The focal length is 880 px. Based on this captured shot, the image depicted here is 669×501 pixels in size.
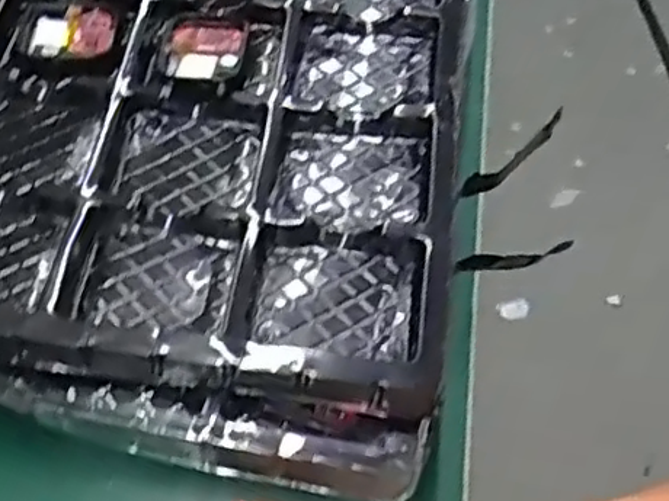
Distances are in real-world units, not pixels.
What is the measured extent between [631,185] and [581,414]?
0.344 metres

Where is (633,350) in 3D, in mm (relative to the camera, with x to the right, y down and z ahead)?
(407, 140, 1256)

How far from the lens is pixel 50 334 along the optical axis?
28.9 cm

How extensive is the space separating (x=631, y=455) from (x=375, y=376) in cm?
111.0

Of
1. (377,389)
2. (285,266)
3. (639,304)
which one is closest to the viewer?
(377,389)

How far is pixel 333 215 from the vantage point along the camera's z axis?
0.346 meters

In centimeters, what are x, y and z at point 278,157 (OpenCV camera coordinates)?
(-2.3, -3.7, 35.9)

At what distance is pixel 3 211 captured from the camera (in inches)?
13.15

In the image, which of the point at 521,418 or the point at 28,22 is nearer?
the point at 28,22

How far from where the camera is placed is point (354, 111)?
14.87 inches

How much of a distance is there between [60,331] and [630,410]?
1123mm

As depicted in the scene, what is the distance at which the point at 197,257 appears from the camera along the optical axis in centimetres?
32.9

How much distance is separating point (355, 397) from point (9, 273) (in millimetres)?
136

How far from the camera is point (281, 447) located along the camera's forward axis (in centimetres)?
29.6

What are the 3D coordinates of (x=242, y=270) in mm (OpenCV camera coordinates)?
(-34, 7, 320)

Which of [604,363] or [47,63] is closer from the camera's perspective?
[47,63]

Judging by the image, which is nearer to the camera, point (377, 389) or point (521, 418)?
point (377, 389)

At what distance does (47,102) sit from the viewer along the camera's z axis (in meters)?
0.372

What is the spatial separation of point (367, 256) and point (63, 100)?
5.77 inches

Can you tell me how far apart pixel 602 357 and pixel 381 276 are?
997 millimetres

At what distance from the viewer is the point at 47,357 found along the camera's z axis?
292 mm

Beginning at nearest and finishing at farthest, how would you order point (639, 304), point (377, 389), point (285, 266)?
point (377, 389), point (285, 266), point (639, 304)

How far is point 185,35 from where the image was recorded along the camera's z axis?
39.2 cm
